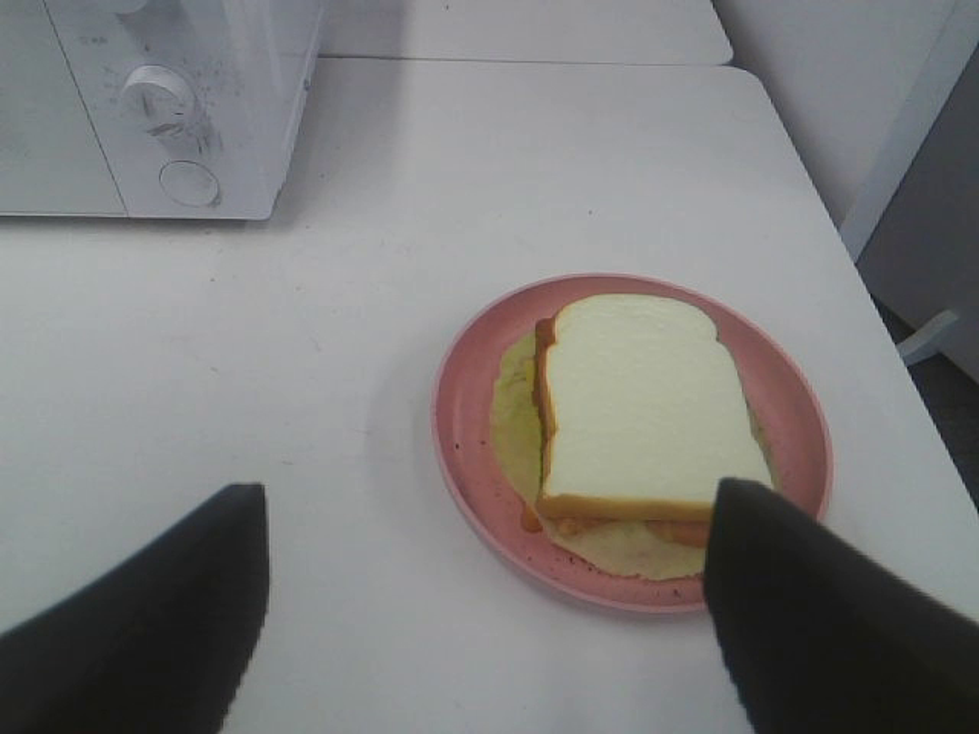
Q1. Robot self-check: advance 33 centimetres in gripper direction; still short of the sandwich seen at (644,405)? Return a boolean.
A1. false

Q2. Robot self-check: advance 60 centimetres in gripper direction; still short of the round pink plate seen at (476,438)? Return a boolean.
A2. false

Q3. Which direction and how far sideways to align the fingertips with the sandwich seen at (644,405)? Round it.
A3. 8 centimetres right

